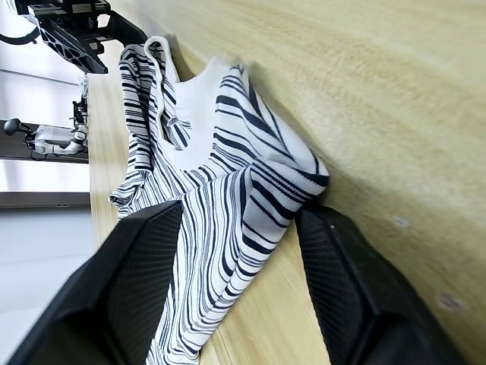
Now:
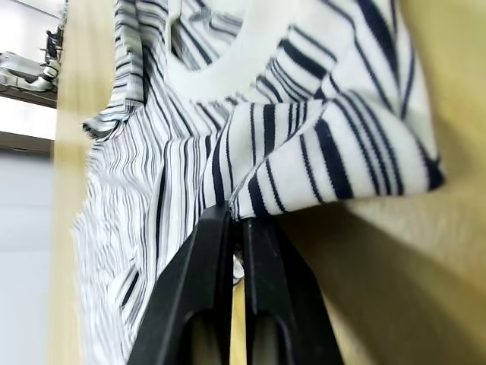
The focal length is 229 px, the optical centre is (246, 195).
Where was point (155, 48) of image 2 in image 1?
[151, 131]
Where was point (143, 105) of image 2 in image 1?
[152, 172]
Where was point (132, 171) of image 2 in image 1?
hidden
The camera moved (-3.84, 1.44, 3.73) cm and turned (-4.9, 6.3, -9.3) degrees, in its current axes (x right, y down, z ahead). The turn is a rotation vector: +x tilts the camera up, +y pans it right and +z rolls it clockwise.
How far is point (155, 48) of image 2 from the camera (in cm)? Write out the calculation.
Same point in image 1: (151, 131)
Lens distortion: small
With the camera's turn undone = (151, 131) rotated by (4.9, -6.3, 9.3) degrees = (131, 87)
Disparity in y = 87 - 48 = 39 px
Pixels from centre = 87 - 195 = -108 px
Depth = (focal length · move down - pixels from centre · move ahead) / disparity = (229 · 1.44 - (-108) · 3.73) / 39 = (329.76 - (-402.84)) / 39 = 732.6 / 39 = 18.8 cm
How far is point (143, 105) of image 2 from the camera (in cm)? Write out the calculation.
Same point in image 1: (152, 172)
Lens distortion: small
With the camera's turn undone = (152, 172) rotated by (4.9, -6.3, 9.3) degrees = (126, 132)
Disparity in y = 132 - 105 = 27 px
Pixels from centre = 132 - 195 = -63 px
Depth = (focal length · move down - pixels from centre · move ahead) / disparity = (229 · 1.44 - (-63) · 3.73) / 27 = (329.76 - (-234.99)) / 27 = 564.75 / 27 = 20.9 cm
